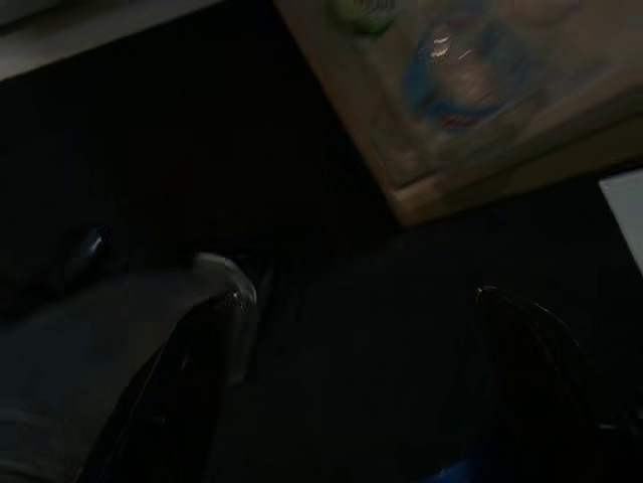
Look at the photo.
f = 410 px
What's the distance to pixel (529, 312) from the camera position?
112 mm.
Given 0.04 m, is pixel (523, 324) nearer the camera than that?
no
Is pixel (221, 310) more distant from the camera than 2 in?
yes
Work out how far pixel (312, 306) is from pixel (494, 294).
493 mm
